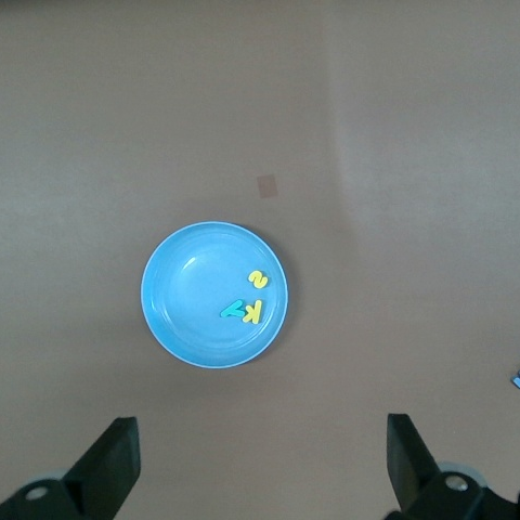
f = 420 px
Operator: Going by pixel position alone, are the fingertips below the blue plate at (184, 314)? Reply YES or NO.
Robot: YES.
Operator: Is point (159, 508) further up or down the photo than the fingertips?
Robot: In the photo, point (159, 508) appears further down.
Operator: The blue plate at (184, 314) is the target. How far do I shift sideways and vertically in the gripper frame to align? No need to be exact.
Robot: Move 14 cm left and 4 cm down.
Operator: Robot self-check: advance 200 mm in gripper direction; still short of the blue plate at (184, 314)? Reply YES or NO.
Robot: YES
